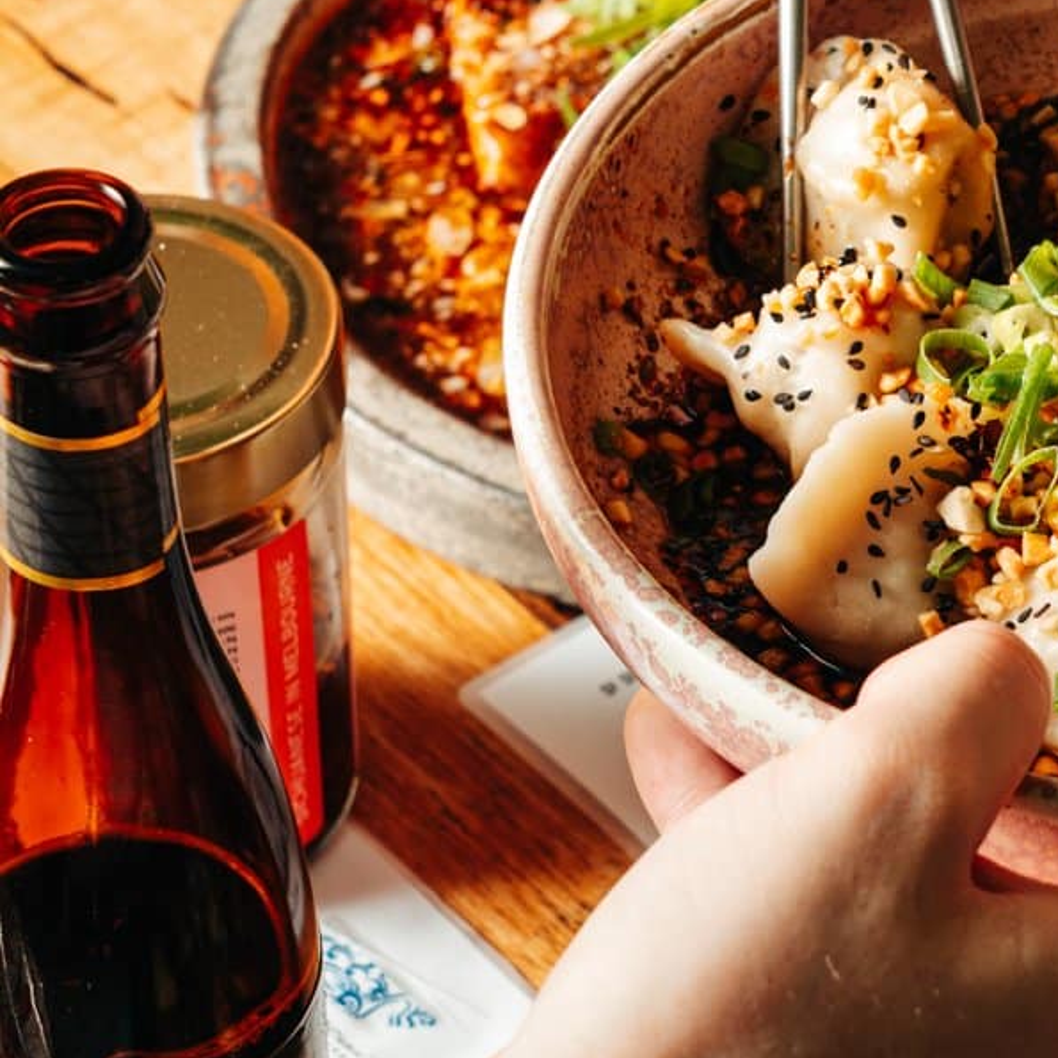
the gold jar lid at pixel column 244, row 354 camera distance = 687 millimeters
